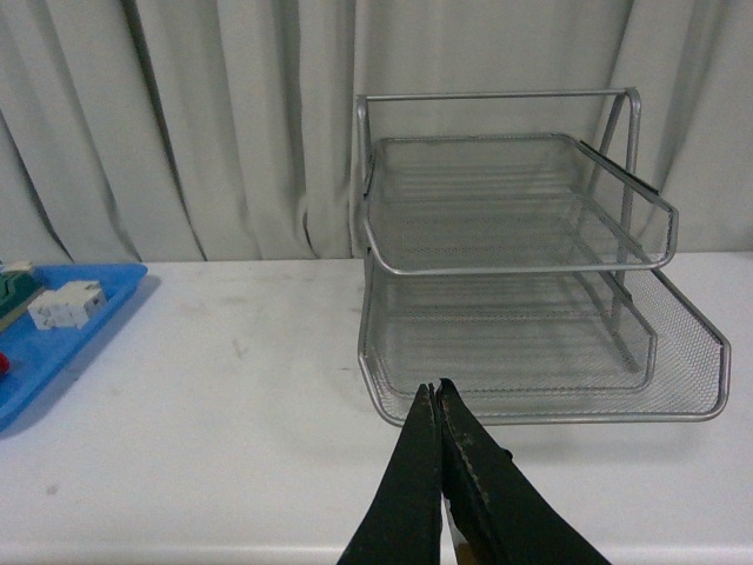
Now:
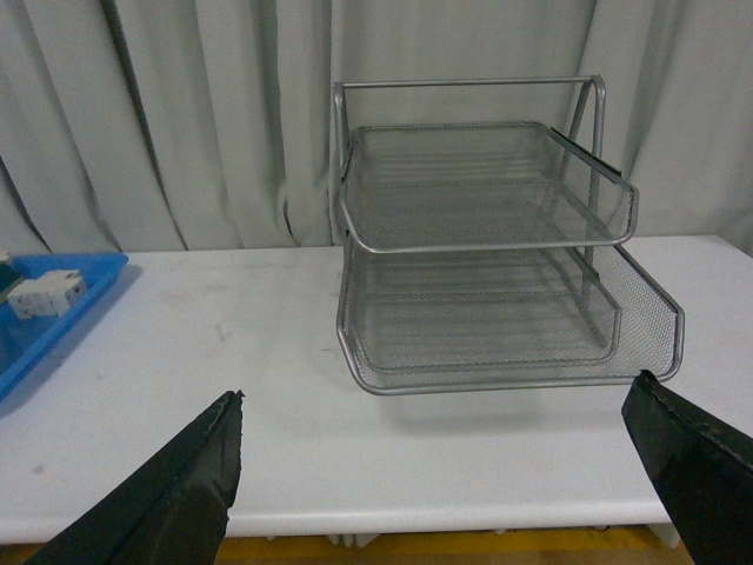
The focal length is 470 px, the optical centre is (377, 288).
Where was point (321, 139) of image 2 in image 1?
[343, 151]
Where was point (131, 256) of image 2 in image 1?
[150, 266]
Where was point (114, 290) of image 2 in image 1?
[133, 301]
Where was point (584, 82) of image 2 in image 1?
[617, 95]
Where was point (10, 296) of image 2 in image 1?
[30, 306]
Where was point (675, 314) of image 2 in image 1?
[720, 346]
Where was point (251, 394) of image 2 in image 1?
[267, 415]
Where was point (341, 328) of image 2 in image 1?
[363, 355]
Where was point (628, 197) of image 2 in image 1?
[667, 217]
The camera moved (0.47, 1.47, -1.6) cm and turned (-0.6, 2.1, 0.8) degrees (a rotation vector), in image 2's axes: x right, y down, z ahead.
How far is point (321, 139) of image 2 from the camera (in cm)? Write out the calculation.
In image 1: (343, 151)
Lens distortion: small
With the camera's turn undone = (343, 151) rotated by (0.6, -2.1, -0.8) degrees = (324, 146)
Parallax in y = 146 - 139 = 7 px, too small to triangulate
Depth by eye ~ 63.5 cm
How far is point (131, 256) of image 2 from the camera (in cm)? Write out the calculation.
In image 1: (150, 266)
Lens distortion: small
With the camera's turn undone = (150, 266) rotated by (0.6, -2.1, -0.8) degrees = (128, 264)
Parallax in y = 264 - 256 = 8 px, too small to triangulate
Depth by eye ~ 74.6 cm
